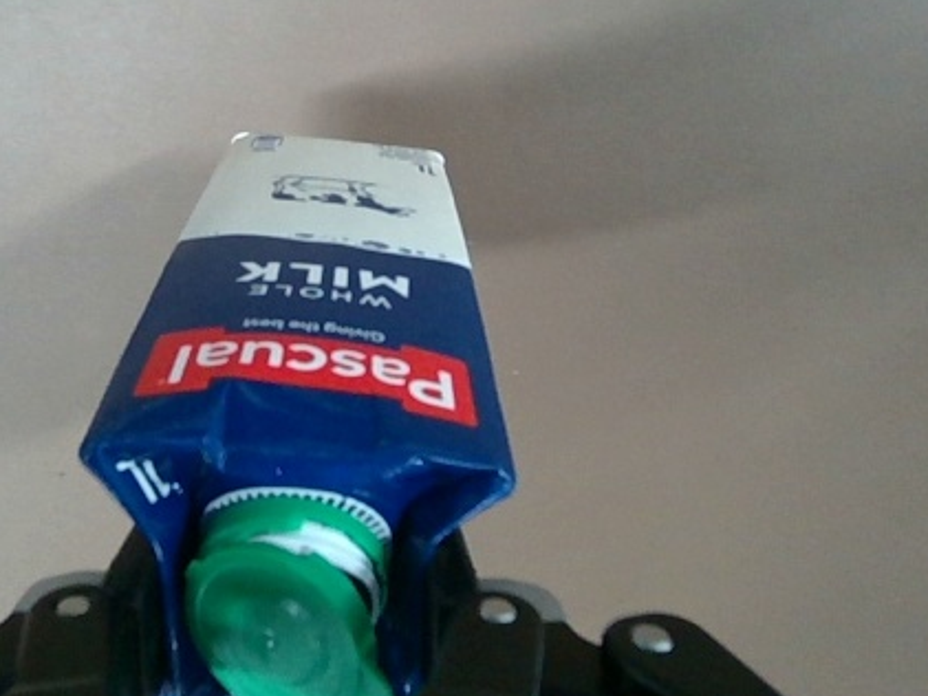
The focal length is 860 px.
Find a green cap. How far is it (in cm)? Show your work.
Pixel: (276, 615)
Opposite edges: (191, 625), (374, 619)
Size in the image = sqrt((374 - 191)^2 + (625 - 619)^2) = 183 px
Real size: about 2.8 cm
Depth = focal length * real size / size in the image = 860 * 2.8 / 183 = 13.2 cm
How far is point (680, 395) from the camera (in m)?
0.436
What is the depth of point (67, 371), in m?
0.426
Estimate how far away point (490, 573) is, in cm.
47.0
